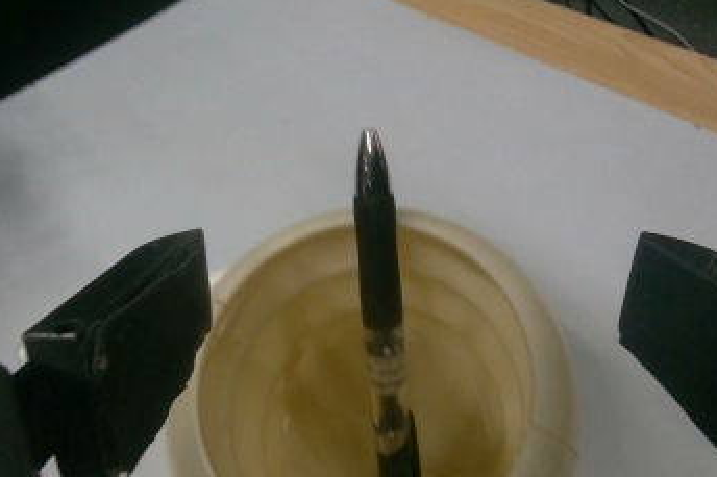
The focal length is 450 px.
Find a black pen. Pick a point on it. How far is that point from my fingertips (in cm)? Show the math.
Where the fingertips would meet: pixel (404, 253), depth ≈ 11.2 cm
Black pen: pixel (378, 280), depth ≈ 12.4 cm
Forward = object depth - fingertip depth = 12.4 - 11.2 = 1.2 cm
Right of the fingertips ≈ -0.6 cm
Down from the fingertips ≈ 0.8 cm
Distance = sqrt(forward^2 + right^2 + down^2) = sqrt(1.2^2 + (-0.6)^2 + 0.8^2) = 1.6 cm
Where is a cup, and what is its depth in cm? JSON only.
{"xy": [540, 361], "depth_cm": 10.2}
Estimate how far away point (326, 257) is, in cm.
14.3
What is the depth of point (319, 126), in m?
0.294
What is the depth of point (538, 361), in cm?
10.1
